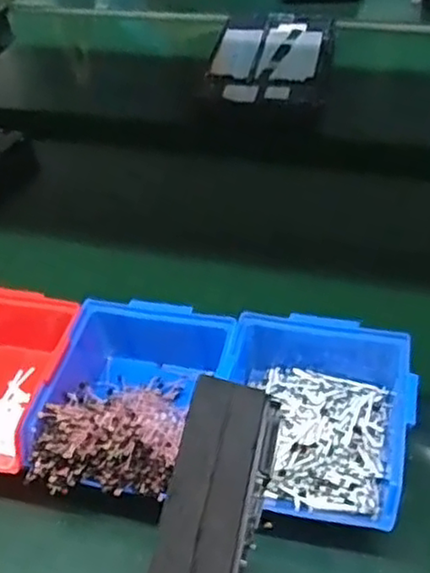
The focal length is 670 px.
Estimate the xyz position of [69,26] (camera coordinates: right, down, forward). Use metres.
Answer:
(-0.274, -0.489, 1.292)

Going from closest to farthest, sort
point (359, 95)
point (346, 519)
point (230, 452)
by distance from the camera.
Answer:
point (230, 452)
point (346, 519)
point (359, 95)

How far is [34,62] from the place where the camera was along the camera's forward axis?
1.269 m

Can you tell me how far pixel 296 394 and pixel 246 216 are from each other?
1.317ft

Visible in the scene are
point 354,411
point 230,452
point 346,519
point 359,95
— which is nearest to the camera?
point 230,452

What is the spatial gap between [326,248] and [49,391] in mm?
465

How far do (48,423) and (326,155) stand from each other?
1.671 feet

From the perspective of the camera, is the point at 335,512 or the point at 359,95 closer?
the point at 335,512

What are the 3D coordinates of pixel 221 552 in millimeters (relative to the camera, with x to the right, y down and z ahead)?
(2, 70, 175)

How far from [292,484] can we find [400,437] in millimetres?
82

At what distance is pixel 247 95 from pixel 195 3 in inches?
16.69

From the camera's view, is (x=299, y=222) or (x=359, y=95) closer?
(x=299, y=222)

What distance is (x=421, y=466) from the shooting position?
47.1 centimetres

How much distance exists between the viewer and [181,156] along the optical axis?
853mm

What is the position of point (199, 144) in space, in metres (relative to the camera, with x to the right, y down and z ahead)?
(-0.019, -0.175, 0.849)

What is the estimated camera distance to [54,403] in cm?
45.8

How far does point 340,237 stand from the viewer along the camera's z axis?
824mm

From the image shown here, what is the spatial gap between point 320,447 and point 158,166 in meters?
0.496

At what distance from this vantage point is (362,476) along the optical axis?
0.436 m

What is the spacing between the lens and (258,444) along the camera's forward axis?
0.190m

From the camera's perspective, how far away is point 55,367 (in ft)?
1.539

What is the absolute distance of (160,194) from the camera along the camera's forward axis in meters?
0.863

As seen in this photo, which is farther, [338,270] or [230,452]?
[338,270]
